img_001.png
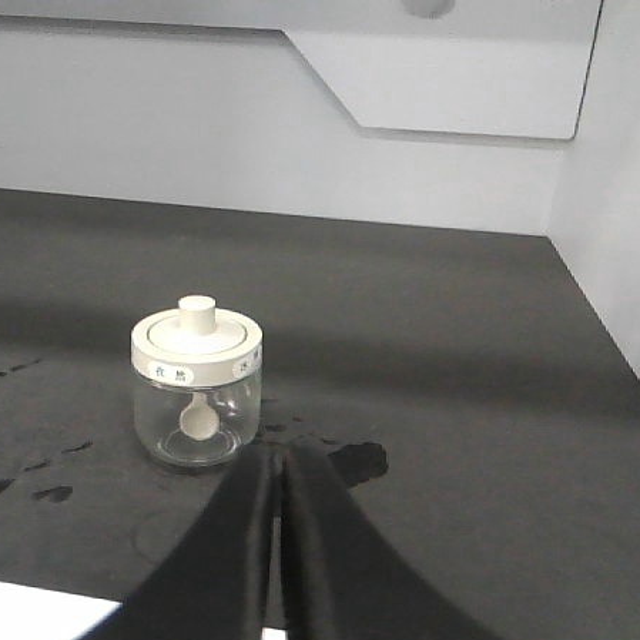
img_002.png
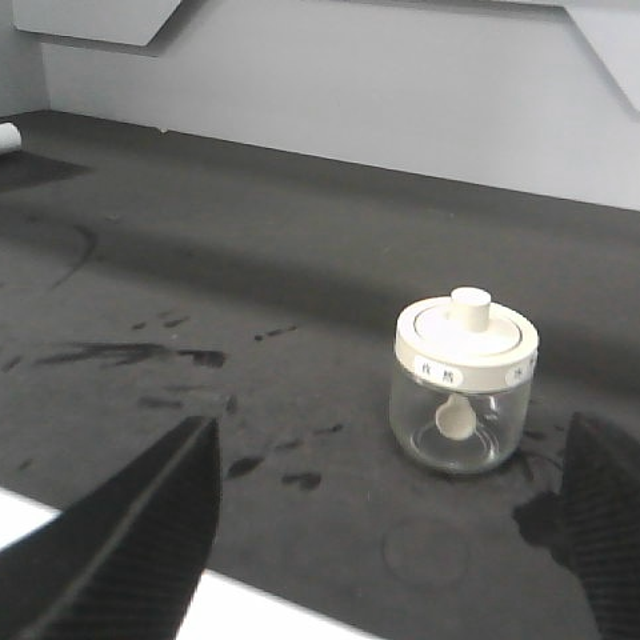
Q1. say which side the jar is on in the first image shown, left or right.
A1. Left

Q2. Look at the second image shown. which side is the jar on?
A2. Right

